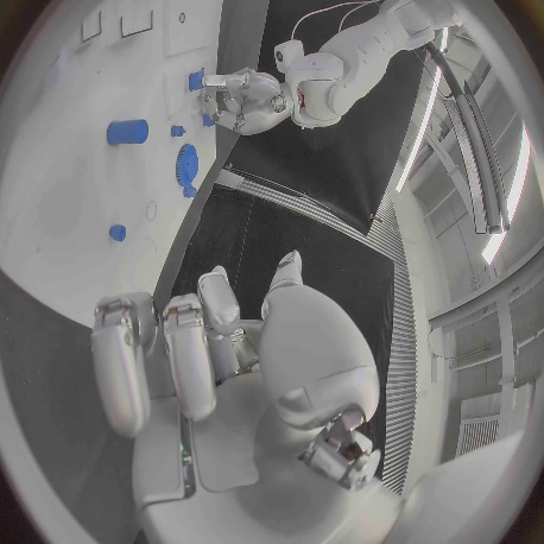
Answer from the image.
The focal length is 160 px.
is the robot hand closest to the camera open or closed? it looks open, with its fingers apart and nothing held between them.
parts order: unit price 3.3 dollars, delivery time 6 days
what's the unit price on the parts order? 3.3 dollars
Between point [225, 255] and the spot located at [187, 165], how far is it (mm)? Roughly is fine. 631 mm
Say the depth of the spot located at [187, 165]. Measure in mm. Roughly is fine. 228 mm
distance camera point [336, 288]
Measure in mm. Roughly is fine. 933 mm
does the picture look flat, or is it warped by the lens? it's warped, with a strong fisheye-style curve.
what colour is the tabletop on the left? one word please white
